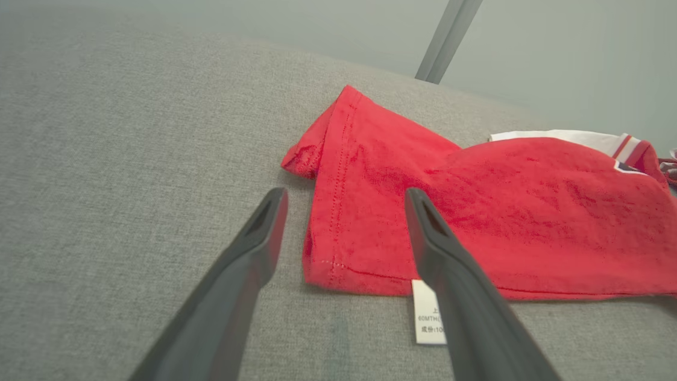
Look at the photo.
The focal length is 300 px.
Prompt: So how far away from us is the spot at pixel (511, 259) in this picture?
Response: 187 mm

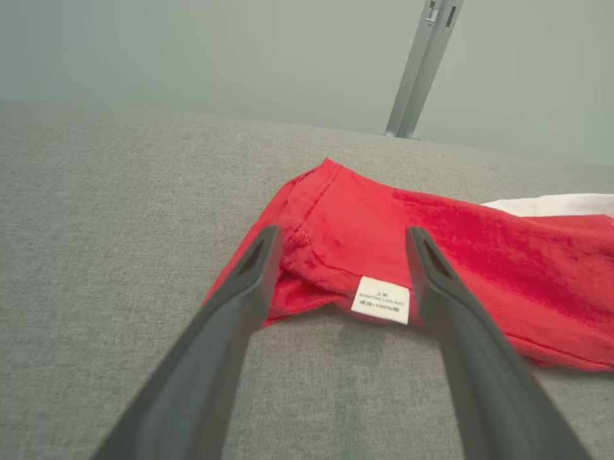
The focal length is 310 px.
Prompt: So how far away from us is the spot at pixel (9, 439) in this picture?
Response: 127 mm

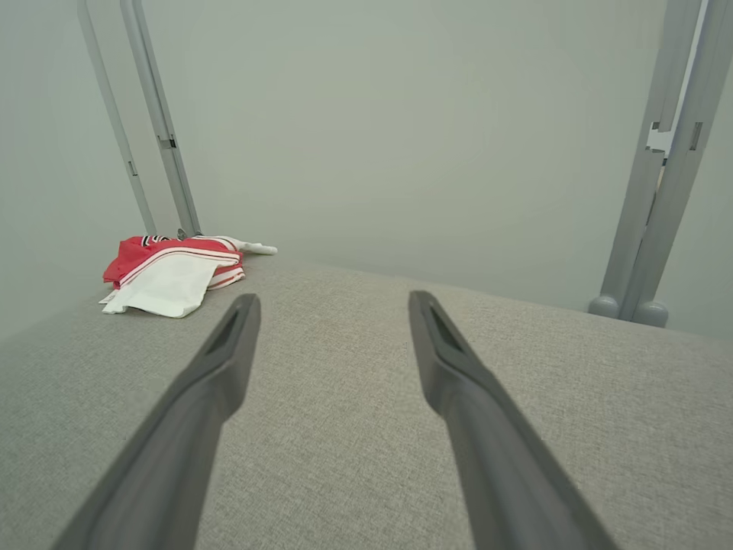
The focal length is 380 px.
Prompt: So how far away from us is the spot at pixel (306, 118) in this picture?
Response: 736 mm

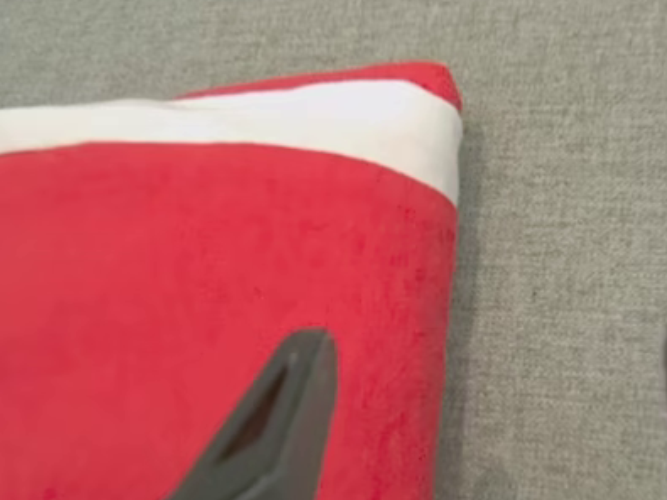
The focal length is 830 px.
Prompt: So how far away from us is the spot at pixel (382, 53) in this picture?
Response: 214 mm

